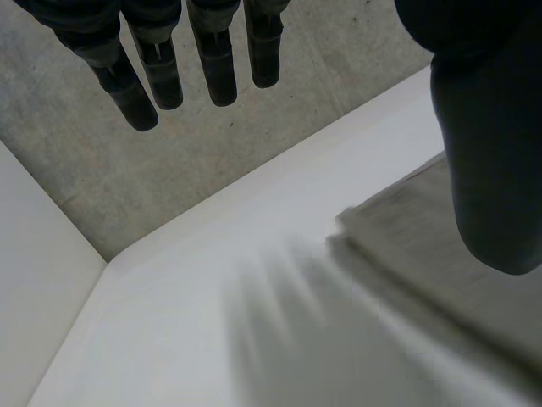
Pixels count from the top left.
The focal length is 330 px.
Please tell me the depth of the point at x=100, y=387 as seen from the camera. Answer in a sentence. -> The point at x=100, y=387 sits 28.6 cm from the camera.
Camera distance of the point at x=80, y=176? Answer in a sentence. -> In camera coordinates, the point at x=80, y=176 has a depth of 61.6 cm.
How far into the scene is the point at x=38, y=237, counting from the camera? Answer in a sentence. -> The point at x=38, y=237 lies at roughly 51.0 cm from the camera.
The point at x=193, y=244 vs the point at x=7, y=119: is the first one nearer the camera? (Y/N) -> Y
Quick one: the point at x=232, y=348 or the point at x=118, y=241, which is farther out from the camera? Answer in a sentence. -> Of the point at x=118, y=241 and the point at x=232, y=348, the camera is farther from the point at x=118, y=241.
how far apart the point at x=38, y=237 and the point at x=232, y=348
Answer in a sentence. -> The segment joining the point at x=38, y=237 and the point at x=232, y=348 has a length of 43.1 cm.
